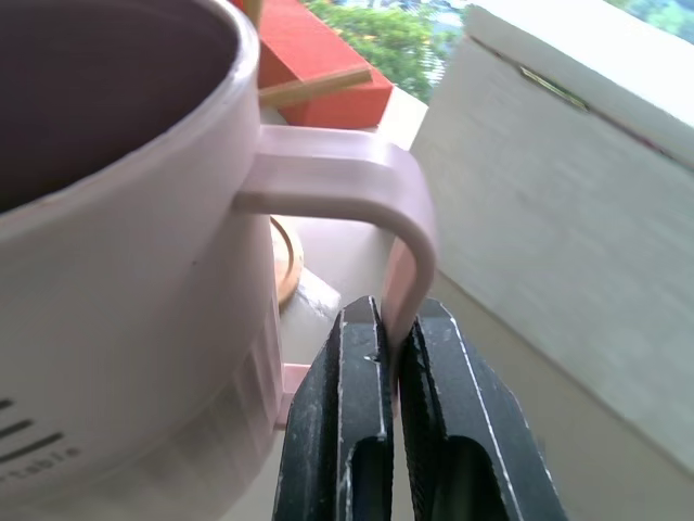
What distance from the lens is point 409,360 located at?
75 millimetres

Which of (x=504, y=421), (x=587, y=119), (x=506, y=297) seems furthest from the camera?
(x=506, y=297)

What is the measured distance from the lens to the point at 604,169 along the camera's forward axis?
0.802ft

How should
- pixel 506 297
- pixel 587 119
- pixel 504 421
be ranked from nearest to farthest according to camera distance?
pixel 504 421, pixel 587 119, pixel 506 297

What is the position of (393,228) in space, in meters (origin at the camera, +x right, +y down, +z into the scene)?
(0.007, -0.005, 0.062)

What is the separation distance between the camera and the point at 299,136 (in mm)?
68

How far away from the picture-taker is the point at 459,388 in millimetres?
64

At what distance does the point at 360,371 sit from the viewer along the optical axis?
66 millimetres

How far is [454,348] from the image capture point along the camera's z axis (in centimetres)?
7.0

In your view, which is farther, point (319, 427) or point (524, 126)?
point (524, 126)

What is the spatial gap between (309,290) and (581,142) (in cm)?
19.2

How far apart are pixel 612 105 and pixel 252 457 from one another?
0.25 metres

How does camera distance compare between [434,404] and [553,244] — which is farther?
[553,244]

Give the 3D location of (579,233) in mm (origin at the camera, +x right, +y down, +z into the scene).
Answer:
(152, -17, 271)

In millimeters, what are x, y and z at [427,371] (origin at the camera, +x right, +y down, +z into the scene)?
(14, 17, 67)

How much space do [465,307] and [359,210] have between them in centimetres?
29.2

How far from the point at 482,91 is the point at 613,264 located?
0.448 ft

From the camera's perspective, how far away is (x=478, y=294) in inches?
13.39

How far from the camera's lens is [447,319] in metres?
0.08

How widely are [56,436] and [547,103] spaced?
0.895 ft

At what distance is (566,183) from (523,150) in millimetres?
34

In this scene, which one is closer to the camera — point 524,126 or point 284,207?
point 284,207

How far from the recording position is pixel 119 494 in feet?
0.26
